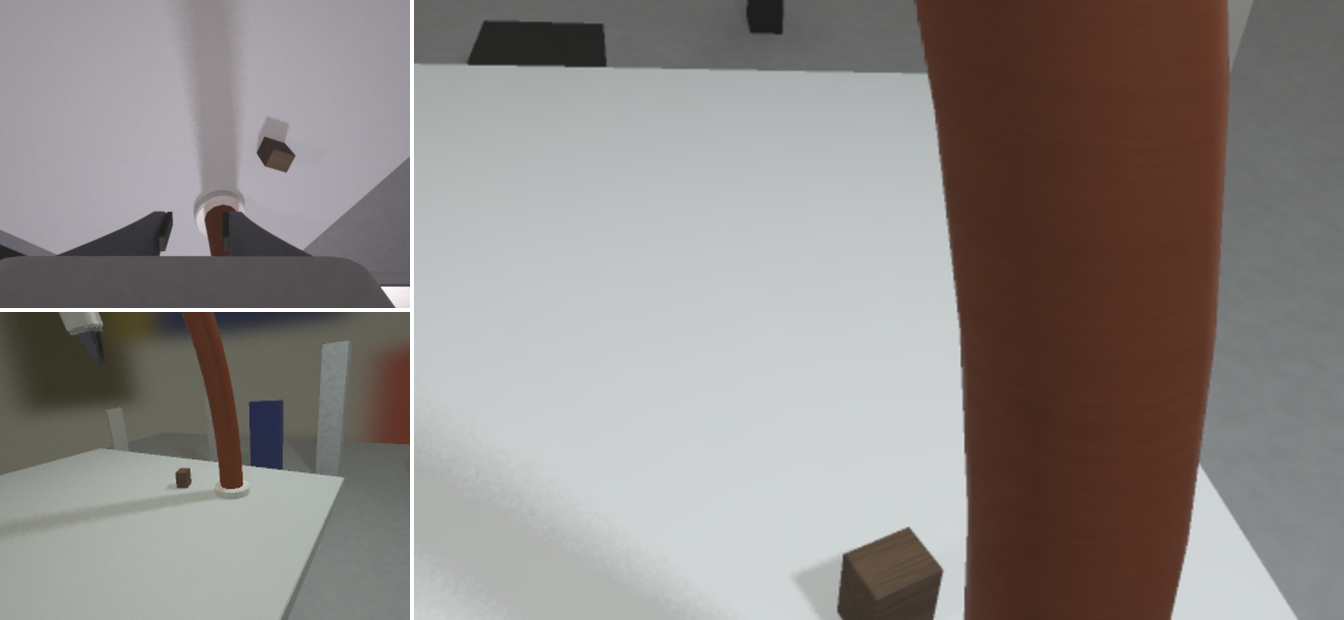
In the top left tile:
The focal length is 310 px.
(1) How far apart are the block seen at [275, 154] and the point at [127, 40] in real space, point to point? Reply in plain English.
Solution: Around 25.4 cm, point to point.
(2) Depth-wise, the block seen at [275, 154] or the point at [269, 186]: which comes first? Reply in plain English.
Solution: The block seen at [275, 154], by the look of it.
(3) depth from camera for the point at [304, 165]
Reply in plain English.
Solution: I'd estimate 51.5 cm.
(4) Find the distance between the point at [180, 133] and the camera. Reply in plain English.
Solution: The depth is 46.0 cm.
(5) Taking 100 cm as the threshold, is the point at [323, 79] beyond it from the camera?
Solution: no
